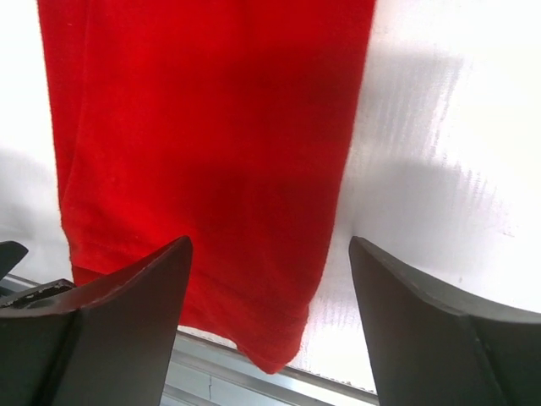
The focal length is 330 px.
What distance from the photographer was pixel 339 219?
15.2cm

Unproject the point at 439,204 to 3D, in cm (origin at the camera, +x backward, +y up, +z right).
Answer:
(-13.6, 0.1, 7.0)

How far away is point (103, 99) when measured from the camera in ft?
0.57

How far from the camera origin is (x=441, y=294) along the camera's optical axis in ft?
0.27

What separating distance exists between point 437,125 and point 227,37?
0.315ft

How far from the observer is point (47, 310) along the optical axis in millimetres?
67

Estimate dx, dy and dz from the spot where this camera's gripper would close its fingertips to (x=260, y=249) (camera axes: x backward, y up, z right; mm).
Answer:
(-13, -3, -4)

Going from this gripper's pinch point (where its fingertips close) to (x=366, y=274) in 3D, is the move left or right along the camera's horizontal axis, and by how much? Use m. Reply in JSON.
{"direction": "right", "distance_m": 0.037}

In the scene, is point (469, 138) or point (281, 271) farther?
point (281, 271)

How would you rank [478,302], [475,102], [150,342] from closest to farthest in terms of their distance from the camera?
1. [478,302]
2. [150,342]
3. [475,102]

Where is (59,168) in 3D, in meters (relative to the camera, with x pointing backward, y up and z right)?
(-0.196, 0.023, -0.127)

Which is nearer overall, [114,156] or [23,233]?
[114,156]

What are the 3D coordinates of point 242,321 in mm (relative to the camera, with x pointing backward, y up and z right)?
(-165, -57, -15)

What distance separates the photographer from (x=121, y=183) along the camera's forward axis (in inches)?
7.19

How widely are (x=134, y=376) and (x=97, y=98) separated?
145mm

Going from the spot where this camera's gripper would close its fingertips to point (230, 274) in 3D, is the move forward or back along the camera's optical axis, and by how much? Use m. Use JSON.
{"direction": "forward", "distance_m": 0.020}

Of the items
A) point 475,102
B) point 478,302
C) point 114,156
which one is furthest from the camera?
point 114,156

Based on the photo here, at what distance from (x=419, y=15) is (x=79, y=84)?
169mm

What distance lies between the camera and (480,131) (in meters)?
0.12

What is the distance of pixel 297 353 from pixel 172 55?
164 millimetres

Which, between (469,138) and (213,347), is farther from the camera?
(213,347)

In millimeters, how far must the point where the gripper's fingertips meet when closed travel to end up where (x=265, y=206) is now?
19

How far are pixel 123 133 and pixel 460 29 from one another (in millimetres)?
159

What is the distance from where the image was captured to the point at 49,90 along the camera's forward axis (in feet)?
0.61

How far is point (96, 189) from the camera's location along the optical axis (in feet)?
0.61

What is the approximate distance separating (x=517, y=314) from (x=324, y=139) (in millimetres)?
96

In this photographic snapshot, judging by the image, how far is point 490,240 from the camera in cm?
13.3
